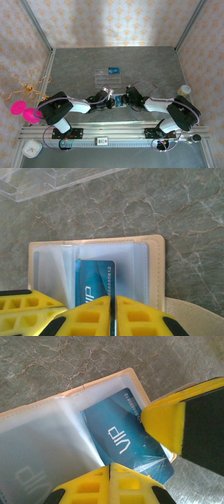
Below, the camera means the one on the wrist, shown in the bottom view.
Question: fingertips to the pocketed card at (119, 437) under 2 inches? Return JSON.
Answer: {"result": true}

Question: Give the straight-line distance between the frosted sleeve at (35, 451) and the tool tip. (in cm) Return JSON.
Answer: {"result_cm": 5.1}

